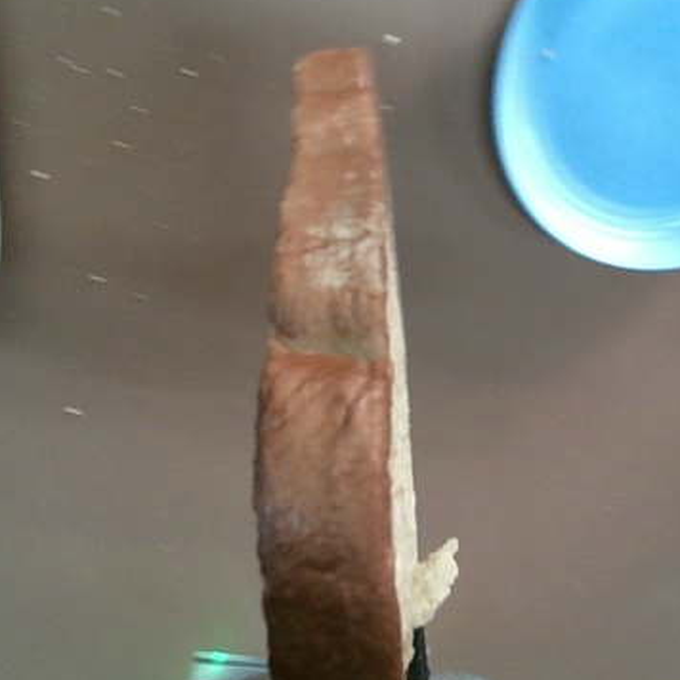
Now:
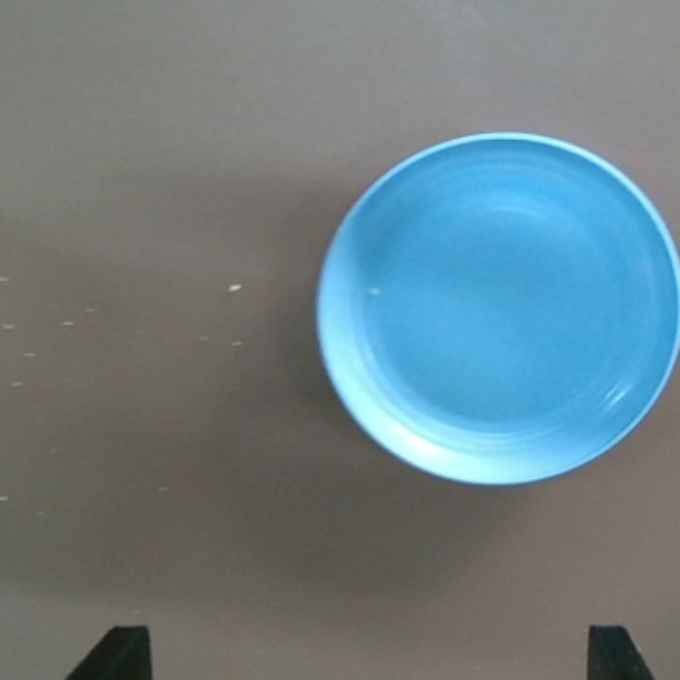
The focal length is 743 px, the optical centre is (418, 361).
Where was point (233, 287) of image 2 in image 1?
[391, 38]
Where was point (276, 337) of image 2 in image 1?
[430, 101]
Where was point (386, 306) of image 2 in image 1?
[560, 71]
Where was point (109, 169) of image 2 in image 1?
out of view
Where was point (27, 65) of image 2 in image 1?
out of view
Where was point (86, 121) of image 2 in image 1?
out of view
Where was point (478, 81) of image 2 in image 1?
out of view
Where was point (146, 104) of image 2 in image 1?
out of view
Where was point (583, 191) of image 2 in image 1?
out of view
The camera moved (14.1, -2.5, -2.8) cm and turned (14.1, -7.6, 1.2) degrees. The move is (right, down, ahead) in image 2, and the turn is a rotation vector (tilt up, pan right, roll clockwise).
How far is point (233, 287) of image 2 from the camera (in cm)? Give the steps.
Same point in image 1: (391, 38)
Lens distortion: small
Corrected for the turn = (391, 38) rotated by (-14.1, 7.6, -1.2) degrees = (484, 237)
Parallax in x = 484 - 233 = 251 px
Pixels from centre = 484 - 418 = 66 px
Depth = (focal length * move right - pixels from centre * move ahead) / parallax = (743 * 14.1 - 66 * (-2.8)) / 251 = (10476.3 - (-184.8)) / 251 = 10661.1 / 251 = 42.5 cm
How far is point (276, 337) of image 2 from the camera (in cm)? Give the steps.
Same point in image 1: (430, 101)
Lens distortion: small
Corrected for the turn = (430, 101) rotated by (-14.1, 7.6, -1.2) degrees = (523, 291)
Parallax in x = 523 - 276 = 247 px
Pixels from centre = 523 - 418 = 105 px
Depth = (focal length * move right - pixels from centre * move ahead) / parallax = (743 * 14.1 - 105 * (-2.8)) / 247 = (10476.3 - (-294)) / 247 = 10770.3 / 247 = 43.6 cm
